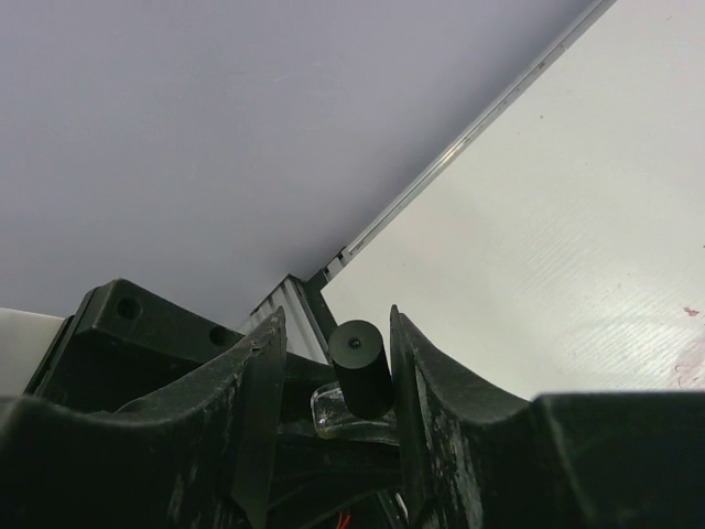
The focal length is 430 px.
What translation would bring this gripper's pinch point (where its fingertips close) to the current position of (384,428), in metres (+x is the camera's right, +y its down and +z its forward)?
(0.016, 0.033, -0.009)

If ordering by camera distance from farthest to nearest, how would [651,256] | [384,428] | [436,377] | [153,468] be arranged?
[651,256] > [384,428] > [436,377] > [153,468]

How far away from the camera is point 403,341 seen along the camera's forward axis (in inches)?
4.58

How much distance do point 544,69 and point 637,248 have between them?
0.268 metres

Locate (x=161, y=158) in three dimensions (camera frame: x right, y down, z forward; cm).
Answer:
(-20.4, -11.4, 45.3)

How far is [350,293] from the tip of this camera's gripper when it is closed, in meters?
0.414

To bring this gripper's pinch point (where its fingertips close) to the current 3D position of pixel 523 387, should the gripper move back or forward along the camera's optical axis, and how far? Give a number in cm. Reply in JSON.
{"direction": "forward", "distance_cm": 24.1}

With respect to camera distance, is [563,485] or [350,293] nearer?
[563,485]

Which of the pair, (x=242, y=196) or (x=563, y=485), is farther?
(x=242, y=196)

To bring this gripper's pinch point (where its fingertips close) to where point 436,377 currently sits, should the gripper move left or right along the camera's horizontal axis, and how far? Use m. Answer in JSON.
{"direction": "right", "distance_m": 0.023}

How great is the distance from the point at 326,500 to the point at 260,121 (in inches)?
16.16

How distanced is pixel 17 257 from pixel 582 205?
23.22 inches

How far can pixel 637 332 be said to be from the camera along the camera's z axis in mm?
352

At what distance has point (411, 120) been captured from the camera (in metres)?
0.547

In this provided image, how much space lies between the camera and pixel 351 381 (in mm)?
115

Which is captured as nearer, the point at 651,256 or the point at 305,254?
the point at 651,256

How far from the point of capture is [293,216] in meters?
0.575

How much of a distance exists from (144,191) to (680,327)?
1.705 feet

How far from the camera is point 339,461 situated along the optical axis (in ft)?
0.453

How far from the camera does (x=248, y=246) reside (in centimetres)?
58.0

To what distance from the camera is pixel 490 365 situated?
416 millimetres

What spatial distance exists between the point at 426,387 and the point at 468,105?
1.812 ft

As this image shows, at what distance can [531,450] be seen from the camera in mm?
36

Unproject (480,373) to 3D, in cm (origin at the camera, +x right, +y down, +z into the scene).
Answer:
(12.2, 10.3, 42.0)

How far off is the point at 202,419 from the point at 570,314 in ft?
1.273

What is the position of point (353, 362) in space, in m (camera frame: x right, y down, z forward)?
(-0.001, 0.024, 0.110)

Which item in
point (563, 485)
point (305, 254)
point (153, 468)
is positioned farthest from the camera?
point (305, 254)
